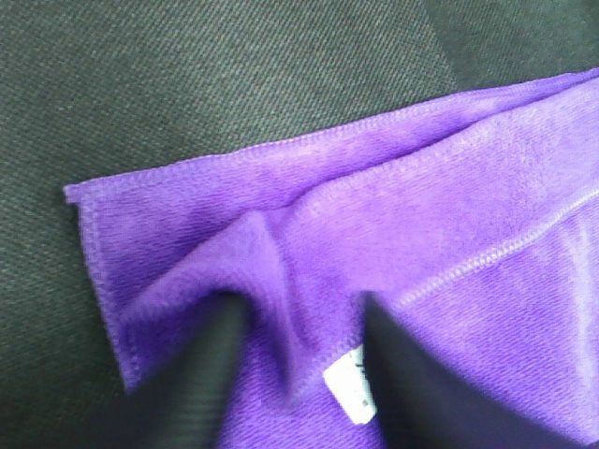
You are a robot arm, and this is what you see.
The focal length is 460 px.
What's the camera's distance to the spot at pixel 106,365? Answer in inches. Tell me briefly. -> The camera sees the spot at pixel 106,365 at a depth of 5.7in.
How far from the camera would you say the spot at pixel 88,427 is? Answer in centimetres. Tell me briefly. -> The spot at pixel 88,427 has a depth from the camera of 6.3cm.
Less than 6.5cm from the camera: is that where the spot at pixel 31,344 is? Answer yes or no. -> No
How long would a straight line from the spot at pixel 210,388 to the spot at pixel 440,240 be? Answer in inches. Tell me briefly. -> The straight-line distance between the spot at pixel 210,388 and the spot at pixel 440,240 is 5.3in.
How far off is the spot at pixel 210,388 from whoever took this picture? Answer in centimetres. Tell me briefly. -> Relative to the camera, the spot at pixel 210,388 sits at a depth of 7.5cm.
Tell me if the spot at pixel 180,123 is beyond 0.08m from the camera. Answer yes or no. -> Yes
